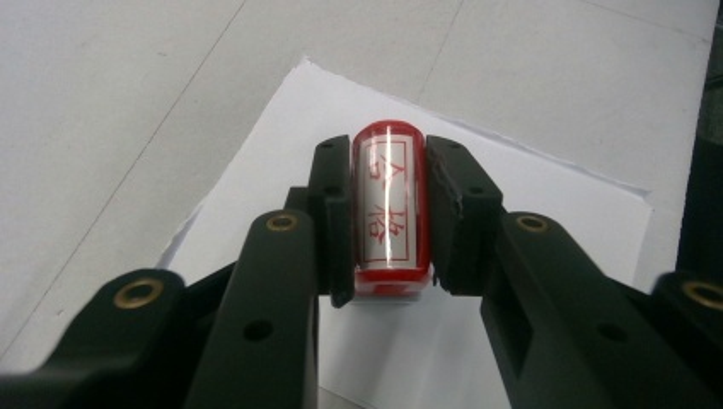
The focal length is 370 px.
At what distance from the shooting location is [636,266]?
0.130 metres

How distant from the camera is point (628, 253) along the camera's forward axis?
0.131 meters

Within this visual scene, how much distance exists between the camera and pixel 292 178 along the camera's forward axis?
13.9cm

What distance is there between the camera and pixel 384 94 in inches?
5.98

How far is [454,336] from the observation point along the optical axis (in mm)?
122

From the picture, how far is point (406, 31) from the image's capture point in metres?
0.163

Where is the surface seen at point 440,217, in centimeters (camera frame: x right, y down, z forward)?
(2.0, 0.3, 9.6)

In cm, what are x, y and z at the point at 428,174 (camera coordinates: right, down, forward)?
(1.9, -0.9, 10.8)

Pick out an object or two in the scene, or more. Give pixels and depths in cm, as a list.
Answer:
- red stamp (391, 208): 10.3 cm

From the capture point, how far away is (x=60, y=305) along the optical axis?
0.415ft

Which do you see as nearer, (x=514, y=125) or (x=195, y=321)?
(x=195, y=321)

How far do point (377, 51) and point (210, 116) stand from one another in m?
0.075

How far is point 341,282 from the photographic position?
9.2 cm

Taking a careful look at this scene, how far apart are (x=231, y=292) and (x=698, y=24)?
0.224 metres

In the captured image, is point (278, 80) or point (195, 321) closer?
point (195, 321)

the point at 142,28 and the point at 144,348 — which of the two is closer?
the point at 144,348

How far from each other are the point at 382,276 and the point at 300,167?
0.060m

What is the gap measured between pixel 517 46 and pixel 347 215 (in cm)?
12.6
